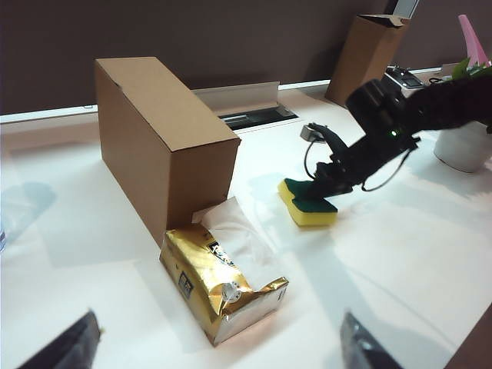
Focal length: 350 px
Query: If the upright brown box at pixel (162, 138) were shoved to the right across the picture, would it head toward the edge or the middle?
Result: The middle.
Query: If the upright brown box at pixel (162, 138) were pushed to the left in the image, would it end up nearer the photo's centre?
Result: No.
